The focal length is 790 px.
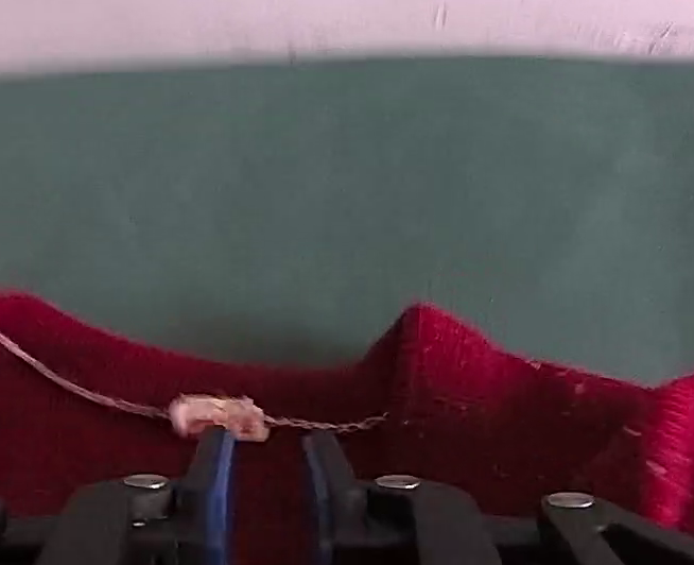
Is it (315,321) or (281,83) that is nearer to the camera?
(315,321)

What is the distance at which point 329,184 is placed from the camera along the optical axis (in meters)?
0.240

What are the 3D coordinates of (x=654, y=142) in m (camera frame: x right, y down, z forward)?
(0.101, -0.045, 0.242)

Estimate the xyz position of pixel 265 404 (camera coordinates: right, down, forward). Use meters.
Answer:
(-0.017, 0.026, 0.170)

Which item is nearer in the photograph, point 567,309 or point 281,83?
point 567,309

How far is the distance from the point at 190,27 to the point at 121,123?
8.7cm

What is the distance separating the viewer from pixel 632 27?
0.319m

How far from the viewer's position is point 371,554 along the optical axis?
0.305ft

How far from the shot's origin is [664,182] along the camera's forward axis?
229 millimetres

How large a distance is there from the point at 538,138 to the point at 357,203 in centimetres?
6.5

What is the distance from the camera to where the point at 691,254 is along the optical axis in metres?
0.209

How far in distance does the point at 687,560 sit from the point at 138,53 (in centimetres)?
32.4

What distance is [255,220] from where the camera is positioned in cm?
23.0

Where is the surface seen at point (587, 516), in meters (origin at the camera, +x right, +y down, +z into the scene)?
(0.028, 0.027, 0.086)

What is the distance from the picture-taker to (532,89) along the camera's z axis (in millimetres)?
266

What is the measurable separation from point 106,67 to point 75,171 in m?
0.065

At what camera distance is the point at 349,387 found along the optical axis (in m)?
0.170

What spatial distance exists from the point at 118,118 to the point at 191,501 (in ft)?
0.661

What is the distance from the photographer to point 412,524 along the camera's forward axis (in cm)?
9.0

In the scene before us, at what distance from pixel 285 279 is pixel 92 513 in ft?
0.441
